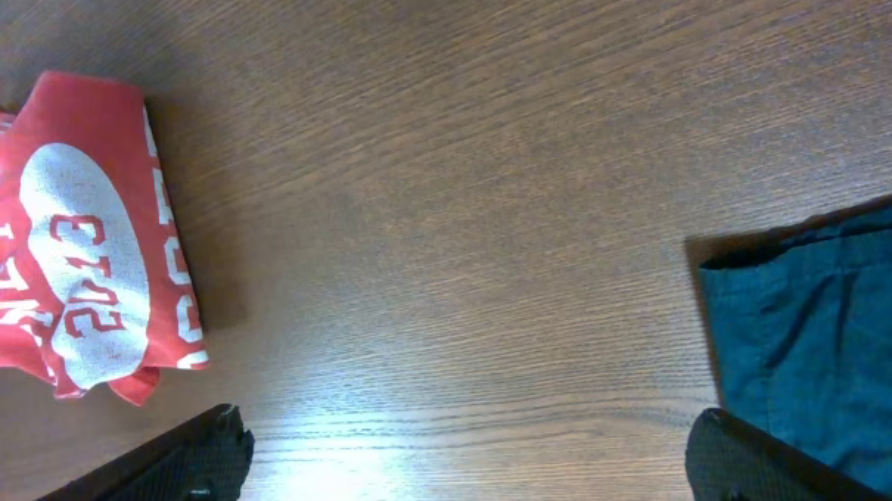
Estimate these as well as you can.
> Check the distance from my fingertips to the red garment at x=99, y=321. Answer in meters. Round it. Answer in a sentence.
The red garment at x=99, y=321 sits 0.29 meters from the gripper's fingertips.
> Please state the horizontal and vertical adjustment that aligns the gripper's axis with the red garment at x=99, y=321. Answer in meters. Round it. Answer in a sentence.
Aligning the claw with the red garment at x=99, y=321 in the tool frame takes 0.22 meters left and 0.08 meters down.
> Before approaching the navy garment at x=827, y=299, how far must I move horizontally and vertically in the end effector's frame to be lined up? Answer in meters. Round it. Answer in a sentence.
Aligning the claw with the navy garment at x=827, y=299 in the gripper's frame takes 0.15 meters right and 0.03 meters down.
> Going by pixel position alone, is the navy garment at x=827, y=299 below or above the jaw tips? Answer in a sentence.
In the photo, the navy garment at x=827, y=299 is above the jaw tips.
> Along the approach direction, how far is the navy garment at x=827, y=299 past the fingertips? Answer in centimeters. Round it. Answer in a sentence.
The along-axis distance from the fingertips to the navy garment at x=827, y=299 works out to 10 centimeters.
